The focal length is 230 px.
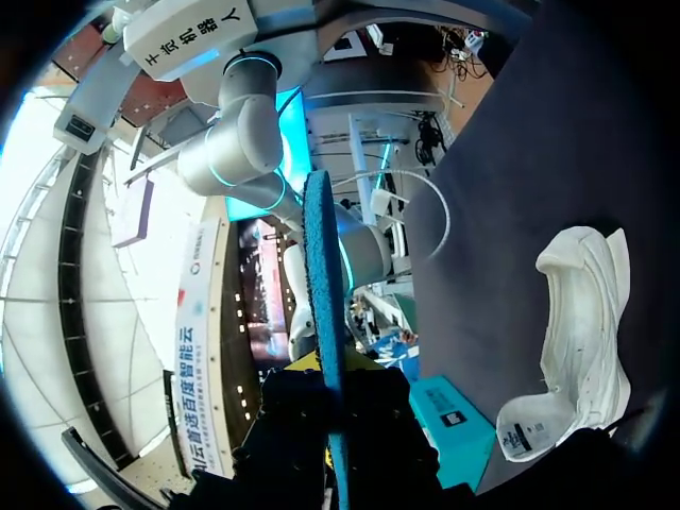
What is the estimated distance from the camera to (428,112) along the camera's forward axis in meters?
1.736

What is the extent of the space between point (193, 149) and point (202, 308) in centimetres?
662.0

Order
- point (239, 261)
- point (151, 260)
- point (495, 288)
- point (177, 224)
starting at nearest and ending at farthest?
point (495, 288), point (151, 260), point (177, 224), point (239, 261)

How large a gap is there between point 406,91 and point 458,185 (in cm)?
150.3

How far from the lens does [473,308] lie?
451mm

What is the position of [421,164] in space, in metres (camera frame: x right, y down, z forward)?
(1.001, -1.153, 2.387)

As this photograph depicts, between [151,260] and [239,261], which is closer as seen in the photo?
[151,260]

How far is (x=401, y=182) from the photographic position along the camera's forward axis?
3.369 m

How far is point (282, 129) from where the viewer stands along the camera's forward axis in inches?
52.42

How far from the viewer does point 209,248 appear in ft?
18.602

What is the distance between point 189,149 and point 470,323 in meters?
0.689

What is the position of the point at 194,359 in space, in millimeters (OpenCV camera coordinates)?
(-4373, 3041, 5390)

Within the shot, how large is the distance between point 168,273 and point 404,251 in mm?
6321

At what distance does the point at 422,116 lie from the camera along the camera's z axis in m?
1.820

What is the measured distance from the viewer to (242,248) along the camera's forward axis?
21.749ft

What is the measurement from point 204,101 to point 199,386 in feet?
25.120

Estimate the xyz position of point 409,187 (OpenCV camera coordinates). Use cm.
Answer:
(104.7, -106.1, 303.7)

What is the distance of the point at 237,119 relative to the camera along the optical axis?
262 mm

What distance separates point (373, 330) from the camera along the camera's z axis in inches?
158.33

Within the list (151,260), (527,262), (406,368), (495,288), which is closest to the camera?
(527,262)

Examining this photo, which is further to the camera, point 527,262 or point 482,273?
point 482,273

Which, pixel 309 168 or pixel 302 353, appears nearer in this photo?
pixel 302 353

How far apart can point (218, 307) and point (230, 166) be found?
6.325 meters
